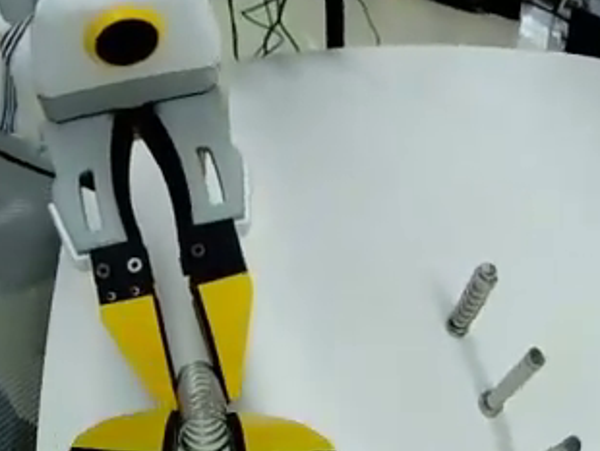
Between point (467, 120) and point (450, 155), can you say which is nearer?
point (450, 155)

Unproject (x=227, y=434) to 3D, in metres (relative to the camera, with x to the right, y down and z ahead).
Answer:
(-0.019, 0.061, 0.108)

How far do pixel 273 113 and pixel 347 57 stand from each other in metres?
0.23

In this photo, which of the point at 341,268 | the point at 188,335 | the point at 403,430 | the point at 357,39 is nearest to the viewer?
the point at 403,430

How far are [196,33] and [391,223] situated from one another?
0.23m

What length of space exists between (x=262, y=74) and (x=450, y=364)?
45.0 centimetres

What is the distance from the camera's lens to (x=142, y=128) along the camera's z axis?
17.3 centimetres

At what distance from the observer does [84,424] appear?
19.3 cm

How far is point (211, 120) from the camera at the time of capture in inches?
6.63

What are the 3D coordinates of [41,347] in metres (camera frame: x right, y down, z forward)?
(-0.194, 0.096, 0.260)

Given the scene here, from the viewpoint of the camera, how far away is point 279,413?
0.21m

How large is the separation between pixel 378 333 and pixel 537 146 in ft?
1.14

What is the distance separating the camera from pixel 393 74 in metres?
0.56

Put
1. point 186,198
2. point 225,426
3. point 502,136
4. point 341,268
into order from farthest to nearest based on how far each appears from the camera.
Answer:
point 502,136 → point 341,268 → point 186,198 → point 225,426

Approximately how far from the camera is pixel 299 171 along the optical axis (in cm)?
37.7

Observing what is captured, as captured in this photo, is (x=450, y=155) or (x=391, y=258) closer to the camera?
(x=391, y=258)

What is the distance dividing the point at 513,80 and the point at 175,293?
0.62 m

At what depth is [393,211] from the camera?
341 millimetres

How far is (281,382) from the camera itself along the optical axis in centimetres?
22.8

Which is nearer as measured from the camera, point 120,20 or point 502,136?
point 120,20

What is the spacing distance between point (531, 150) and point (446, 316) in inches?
11.25

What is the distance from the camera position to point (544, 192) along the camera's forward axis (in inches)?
14.67

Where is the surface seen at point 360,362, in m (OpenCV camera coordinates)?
(0.040, 0.082, 0.239)
